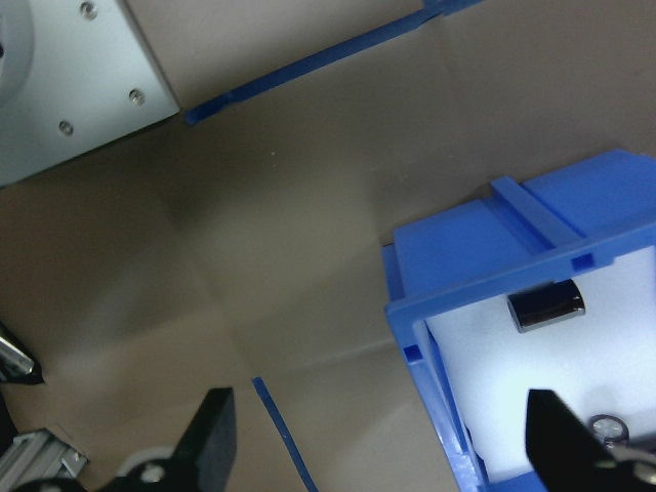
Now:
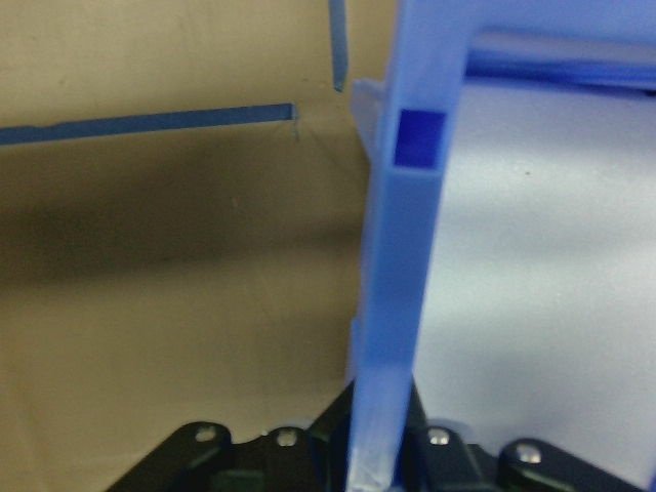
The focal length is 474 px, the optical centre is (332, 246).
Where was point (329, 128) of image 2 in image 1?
out of view
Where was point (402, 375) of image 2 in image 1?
moved
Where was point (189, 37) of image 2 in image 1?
out of view
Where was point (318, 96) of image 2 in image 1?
out of view
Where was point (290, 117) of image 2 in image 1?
out of view
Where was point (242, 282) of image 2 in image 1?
out of view
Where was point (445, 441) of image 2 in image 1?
on the gripper
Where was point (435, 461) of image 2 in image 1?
on the gripper
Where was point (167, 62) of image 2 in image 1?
out of view
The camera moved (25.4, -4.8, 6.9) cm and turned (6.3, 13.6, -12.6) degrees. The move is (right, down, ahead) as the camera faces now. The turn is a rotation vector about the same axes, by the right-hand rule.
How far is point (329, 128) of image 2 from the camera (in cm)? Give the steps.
In image 1: out of view, so can't triangulate
Depth by eye: about 29.1 cm
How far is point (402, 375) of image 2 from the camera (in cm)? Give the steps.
In image 1: it moved, so can't triangulate
Depth by eye: about 10.7 cm
